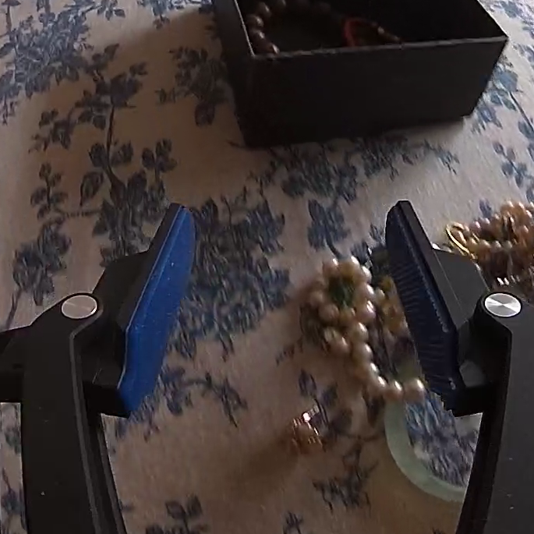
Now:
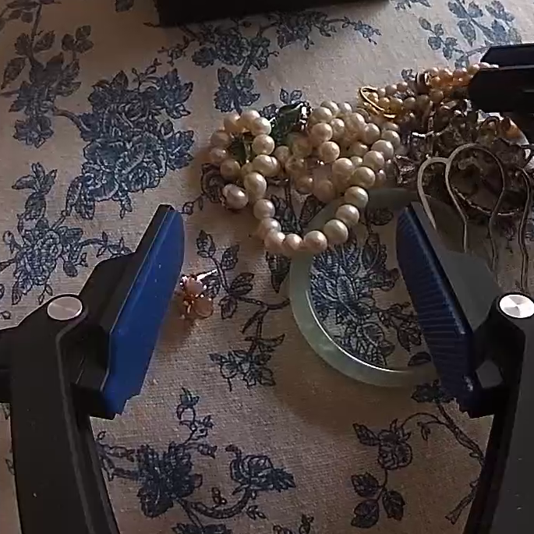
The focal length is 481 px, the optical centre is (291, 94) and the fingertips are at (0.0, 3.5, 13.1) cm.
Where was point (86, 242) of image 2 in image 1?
[190, 381]
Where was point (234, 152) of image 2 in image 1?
[332, 296]
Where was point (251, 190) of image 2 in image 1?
[353, 338]
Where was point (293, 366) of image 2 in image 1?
[385, 488]
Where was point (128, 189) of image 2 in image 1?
[228, 330]
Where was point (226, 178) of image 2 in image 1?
[325, 321]
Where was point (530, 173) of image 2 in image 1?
out of view
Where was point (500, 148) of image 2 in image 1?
out of view
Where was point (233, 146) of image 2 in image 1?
[331, 289]
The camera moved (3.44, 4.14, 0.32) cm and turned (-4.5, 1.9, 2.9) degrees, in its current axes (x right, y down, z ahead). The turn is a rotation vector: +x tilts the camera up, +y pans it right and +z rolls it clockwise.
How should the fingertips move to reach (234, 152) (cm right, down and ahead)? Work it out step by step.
In image 1: (332, 296)
Lens distortion: too large to triangulate
Depth ≈ 17.4 cm
Right of the camera = (x - centre x) · depth / focal length = (234 - 291) · 17.4 / 481 = -2.1 cm
Down from the camera = (y - centre y) · depth / focal length = (152 - 94) · 17.4 / 481 = 2.1 cm
Offset = (right, down, depth) - fingertips = (-2.1, 2.1, 17.4) - (0.0, 3.5, 13.1) = (-2.1, -1.4, 4.3) cm
If I closed now, would that point be between the fingertips? no
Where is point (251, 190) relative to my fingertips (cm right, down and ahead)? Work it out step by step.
In image 1: (353, 338)
Lens distortion: too large to triangulate
Depth ≈ 15.9 cm
Right of the camera = (x - centre x) · depth / focal length = (251 - 291) · 15.9 / 481 = -1.3 cm
Down from the camera = (y - centre y) · depth / focal length = (190 - 94) · 15.9 / 481 = 3.2 cm
Offset = (right, down, depth) - fingertips = (-1.3, 3.2, 15.9) - (0.0, 3.5, 13.1) = (-1.3, -0.3, 2.8) cm
If I closed now, would that point be between the fingertips? no
